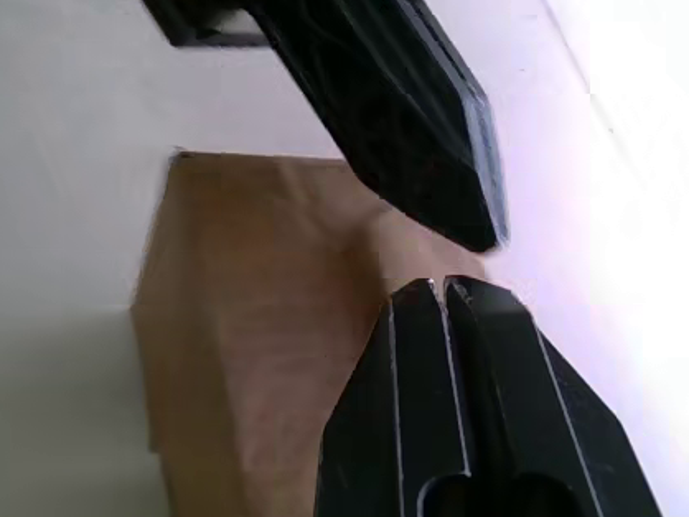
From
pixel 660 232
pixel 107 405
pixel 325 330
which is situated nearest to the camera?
pixel 325 330

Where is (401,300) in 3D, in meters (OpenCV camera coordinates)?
(0.009, 0.006, 0.097)

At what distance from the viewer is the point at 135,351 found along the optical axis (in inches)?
6.73

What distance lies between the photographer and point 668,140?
1.098 ft

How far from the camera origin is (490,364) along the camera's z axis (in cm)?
6.9

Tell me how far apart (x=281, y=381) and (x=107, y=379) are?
0.073 m

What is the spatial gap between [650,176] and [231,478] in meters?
0.274

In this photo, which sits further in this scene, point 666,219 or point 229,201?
point 666,219

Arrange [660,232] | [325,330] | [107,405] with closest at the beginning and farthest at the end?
[325,330] → [107,405] → [660,232]

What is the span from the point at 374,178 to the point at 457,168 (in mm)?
19

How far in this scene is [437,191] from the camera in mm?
124

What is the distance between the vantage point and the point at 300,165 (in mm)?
137

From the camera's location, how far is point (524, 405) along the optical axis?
64mm

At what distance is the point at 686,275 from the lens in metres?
0.274

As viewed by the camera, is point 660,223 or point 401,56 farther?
point 660,223

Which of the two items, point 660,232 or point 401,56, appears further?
point 660,232

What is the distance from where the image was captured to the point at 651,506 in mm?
58

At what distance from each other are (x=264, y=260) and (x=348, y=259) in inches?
0.66

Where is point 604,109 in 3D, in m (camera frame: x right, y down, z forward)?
(0.135, -0.078, 0.329)

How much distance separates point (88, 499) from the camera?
0.147 meters

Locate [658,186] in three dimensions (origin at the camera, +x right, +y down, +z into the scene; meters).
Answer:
(0.153, -0.035, 0.306)

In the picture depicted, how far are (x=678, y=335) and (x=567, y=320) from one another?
54 mm

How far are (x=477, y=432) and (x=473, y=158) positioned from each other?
0.208 ft
